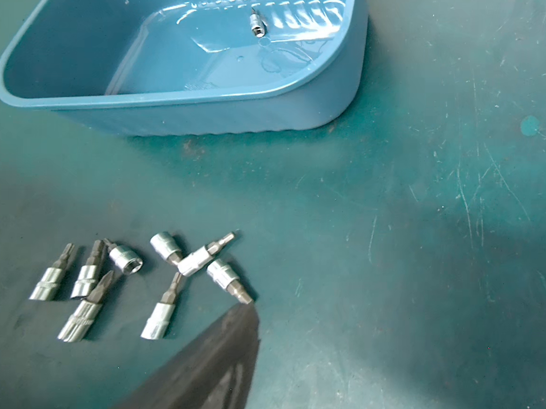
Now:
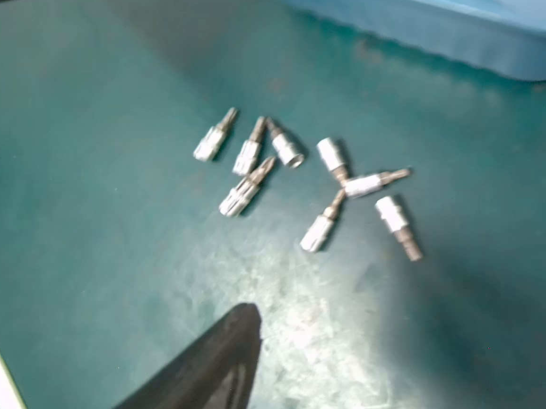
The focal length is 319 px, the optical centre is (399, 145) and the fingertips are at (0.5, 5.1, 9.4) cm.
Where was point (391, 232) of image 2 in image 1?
[224, 290]
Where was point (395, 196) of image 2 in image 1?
[228, 259]
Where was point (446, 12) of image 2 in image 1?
[210, 100]
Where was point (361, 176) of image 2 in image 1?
[191, 254]
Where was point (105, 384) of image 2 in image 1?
out of view
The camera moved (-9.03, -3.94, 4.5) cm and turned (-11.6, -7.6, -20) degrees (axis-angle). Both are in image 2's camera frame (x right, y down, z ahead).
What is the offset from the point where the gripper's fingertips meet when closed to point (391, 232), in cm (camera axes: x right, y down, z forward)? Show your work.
In image 1: (224, 290)
Lens distortion: small
Corrected for the turn = (224, 290) rotated by (11.6, 7.6, 20) degrees = (258, 160)
Shift in x = 258 - 391 = -133 px
Pixels from centre = 258 - 399 = -141 px
Depth = (focal length · move right - pixels from centre · move ahead) / shift = (319 · (-9.03) - (-141) · 4.5) / (-133) = (-2880.57 - (-634.5)) / (-133) = -2246.07 / (-133) = 16.9 cm
Right of the camera ≈ -0.4 cm
Down from the camera ≈ 4.3 cm
Offset = (right, down, depth) - fingertips = (-0.4, 4.3, 16.9) - (0.5, 5.1, 9.4) = (-0.9, -0.8, 7.5) cm
Between the fingers? no
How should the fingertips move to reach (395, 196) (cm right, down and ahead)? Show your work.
In image 1: (228, 259)
Lens distortion: small
Corrected for the turn = (228, 259) rotated by (11.6, 7.6, 20) degrees = (268, 135)
Shift in x = 268 - 395 = -127 px
Pixels from centre = 268 - 399 = -131 px
Depth = (focal length · move right - pixels from centre · move ahead) / shift = (319 · (-9.03) - (-131) · 4.5) / (-127) = (-2880.57 - (-589.5)) / (-127) = -2291.07 / (-127) = 18.0 cm
Right of the camera ≈ -0.2 cm
Down from the camera ≈ 2.7 cm
Offset = (right, down, depth) - fingertips = (-0.2, 2.7, 18.0) - (0.5, 5.1, 9.4) = (-0.7, -2.4, 8.6) cm
Between the fingers? no
